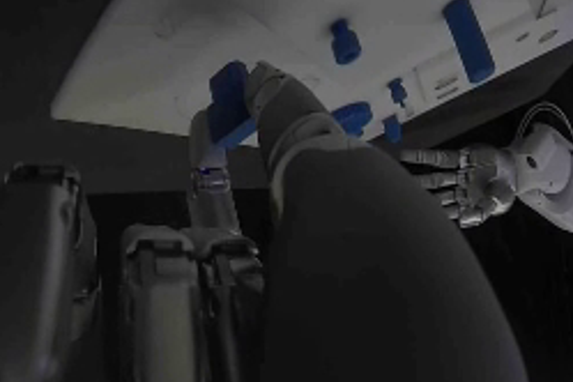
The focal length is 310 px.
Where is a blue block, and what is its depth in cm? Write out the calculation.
Location: (468, 37)
Edge pixels: (454, 1), (484, 78)
Apparent span = √((484 - 454)² + (78 - 1)²) = 83 px
True span ≈ 3.7 cm
Depth = focal length × true span / apparent span = 310 × 3.7 / 83 = 13.8 cm
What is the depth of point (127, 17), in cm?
11.0
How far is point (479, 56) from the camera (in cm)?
13.4
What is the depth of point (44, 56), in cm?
11.3
